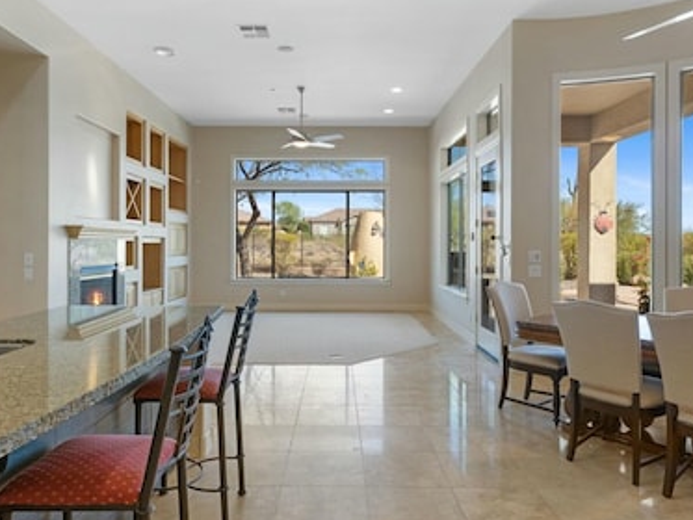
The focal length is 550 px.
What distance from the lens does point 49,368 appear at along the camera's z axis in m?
1.79

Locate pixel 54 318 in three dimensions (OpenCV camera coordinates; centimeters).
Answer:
(-156, 31, 289)

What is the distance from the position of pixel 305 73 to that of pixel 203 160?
12.7 ft

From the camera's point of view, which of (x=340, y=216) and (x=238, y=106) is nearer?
(x=238, y=106)

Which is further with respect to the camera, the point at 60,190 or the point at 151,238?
the point at 151,238

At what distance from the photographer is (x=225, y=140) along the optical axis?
9.86m

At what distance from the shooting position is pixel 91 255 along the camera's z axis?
564 cm

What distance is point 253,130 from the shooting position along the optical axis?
9.84m

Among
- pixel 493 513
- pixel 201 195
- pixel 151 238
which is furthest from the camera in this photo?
pixel 201 195

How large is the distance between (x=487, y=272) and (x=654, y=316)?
3.79 metres

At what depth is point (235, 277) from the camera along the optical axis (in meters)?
10.0

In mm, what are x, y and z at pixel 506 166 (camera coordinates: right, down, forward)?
(1579, -938, 5420)

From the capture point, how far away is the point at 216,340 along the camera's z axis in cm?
685

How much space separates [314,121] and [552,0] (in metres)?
5.41

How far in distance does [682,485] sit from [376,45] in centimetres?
465

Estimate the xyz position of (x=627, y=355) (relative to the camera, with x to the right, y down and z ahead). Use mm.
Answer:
(1554, 526, 3086)

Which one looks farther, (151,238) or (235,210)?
(235,210)

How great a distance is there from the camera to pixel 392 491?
117 inches

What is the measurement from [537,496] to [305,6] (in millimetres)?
4127

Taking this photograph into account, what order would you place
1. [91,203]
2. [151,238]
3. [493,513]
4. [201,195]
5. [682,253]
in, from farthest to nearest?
1. [201,195]
2. [151,238]
3. [91,203]
4. [682,253]
5. [493,513]

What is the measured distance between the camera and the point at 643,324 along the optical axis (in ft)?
12.6

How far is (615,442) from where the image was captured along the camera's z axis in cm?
367

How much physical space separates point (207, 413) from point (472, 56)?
470 cm
